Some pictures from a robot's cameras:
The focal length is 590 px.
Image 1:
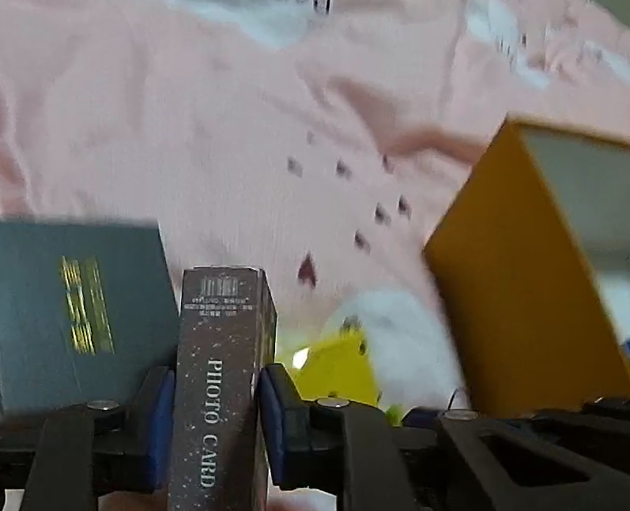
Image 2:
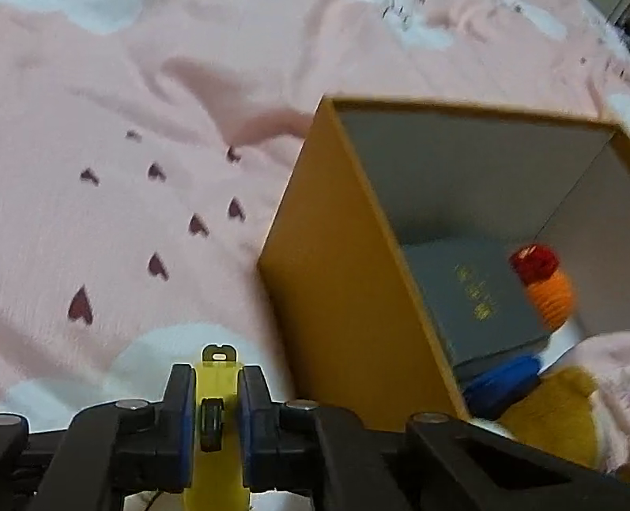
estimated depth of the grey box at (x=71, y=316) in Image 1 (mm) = 189
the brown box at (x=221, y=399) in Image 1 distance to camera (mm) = 137
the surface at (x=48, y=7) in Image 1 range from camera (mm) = 324
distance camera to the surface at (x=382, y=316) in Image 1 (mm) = 300
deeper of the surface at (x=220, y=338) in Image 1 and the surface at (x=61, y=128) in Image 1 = surface at (x=61, y=128) in Image 1
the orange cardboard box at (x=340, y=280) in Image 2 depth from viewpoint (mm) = 236
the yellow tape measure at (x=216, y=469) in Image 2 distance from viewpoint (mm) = 128
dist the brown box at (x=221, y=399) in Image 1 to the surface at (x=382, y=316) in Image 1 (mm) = 172
